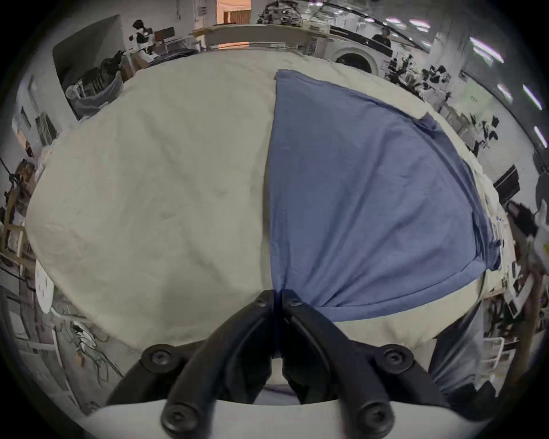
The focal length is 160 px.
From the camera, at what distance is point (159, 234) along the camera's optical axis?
117 millimetres

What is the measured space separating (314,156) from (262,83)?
216 millimetres

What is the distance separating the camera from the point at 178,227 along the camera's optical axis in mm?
122

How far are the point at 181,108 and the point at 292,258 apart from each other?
27.5cm

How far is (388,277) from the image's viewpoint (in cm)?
16.4

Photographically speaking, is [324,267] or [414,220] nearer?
[324,267]

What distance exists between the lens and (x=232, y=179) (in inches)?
5.78

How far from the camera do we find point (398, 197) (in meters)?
0.199

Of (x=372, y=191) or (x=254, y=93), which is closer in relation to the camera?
(x=372, y=191)

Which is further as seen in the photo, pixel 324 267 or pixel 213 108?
pixel 213 108

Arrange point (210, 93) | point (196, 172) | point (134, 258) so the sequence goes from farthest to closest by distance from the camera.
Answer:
point (210, 93) > point (196, 172) > point (134, 258)

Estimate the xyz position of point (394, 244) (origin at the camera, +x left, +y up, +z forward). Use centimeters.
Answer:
(-15.8, -3.2, 17.7)

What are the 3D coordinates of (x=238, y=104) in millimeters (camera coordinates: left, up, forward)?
(56, 176, 204)

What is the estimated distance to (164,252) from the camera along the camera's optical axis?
11.5 centimetres

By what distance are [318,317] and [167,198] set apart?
0.152 metres

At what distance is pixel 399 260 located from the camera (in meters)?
0.169

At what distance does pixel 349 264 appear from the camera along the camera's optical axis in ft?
0.521

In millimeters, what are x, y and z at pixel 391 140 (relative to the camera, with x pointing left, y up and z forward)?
(-235, 161, 246)

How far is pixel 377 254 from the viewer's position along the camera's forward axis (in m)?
0.168

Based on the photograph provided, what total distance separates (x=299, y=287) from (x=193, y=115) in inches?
10.17

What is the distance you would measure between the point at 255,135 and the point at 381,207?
7.33 inches

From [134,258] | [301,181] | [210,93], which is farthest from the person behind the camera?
[210,93]

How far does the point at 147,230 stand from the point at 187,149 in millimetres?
98
